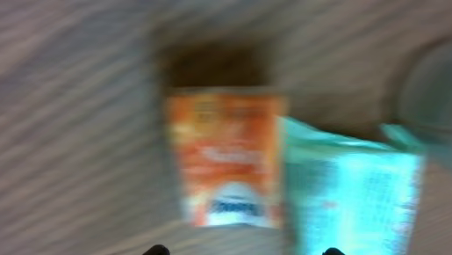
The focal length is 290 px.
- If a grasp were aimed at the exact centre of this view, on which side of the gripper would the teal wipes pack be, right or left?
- Right
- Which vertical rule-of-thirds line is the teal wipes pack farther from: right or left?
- Left
